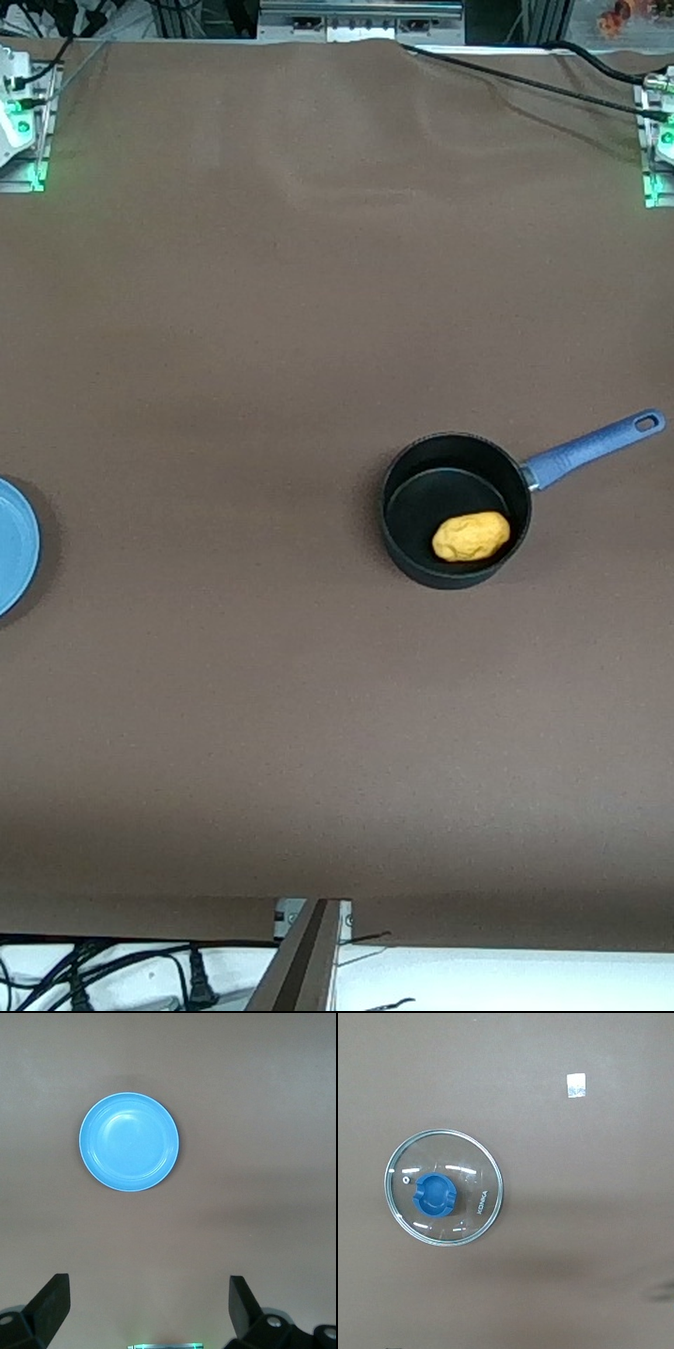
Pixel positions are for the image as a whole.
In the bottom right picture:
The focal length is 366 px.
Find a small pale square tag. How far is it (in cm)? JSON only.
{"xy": [576, 1084], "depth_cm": 49.7}
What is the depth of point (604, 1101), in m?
0.502
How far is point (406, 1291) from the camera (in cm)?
57.9
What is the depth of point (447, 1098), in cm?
50.3
